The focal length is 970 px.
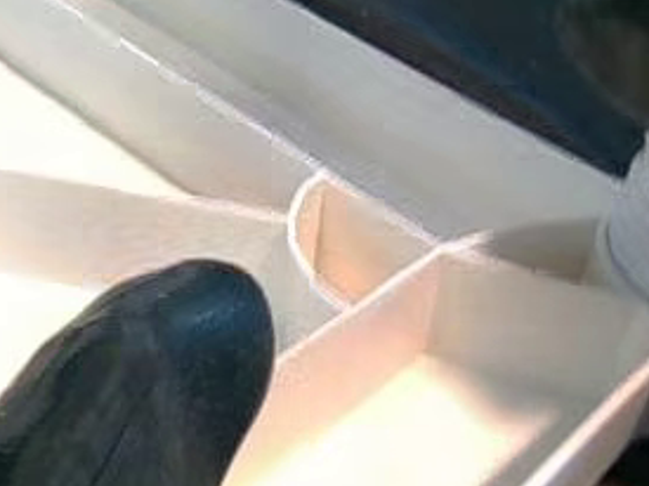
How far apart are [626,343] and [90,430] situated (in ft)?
0.450

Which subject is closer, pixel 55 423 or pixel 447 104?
pixel 55 423

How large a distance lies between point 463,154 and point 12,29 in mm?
126

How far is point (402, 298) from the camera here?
18.4cm

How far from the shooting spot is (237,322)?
9.6 cm

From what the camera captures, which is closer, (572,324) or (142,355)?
(142,355)

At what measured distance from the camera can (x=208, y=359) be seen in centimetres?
8.8

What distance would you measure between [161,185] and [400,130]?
58mm

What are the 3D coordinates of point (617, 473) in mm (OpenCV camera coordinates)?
(55, 44, 178)

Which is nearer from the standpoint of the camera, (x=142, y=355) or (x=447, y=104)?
(x=142, y=355)

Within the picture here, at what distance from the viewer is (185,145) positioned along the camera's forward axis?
231 millimetres

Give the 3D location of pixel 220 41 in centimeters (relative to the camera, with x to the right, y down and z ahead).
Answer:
(-2.8, -5.6, 27.3)

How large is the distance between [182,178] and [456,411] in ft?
0.290

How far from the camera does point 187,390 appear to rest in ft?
0.275

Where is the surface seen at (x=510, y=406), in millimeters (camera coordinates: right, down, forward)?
(37, 33, 188)

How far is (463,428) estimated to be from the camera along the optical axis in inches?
7.26

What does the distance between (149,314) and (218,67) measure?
0.200m

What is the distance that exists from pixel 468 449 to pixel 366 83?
10.0cm

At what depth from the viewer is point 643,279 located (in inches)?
7.24

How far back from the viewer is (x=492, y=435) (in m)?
0.183

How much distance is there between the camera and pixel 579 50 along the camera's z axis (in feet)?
0.577
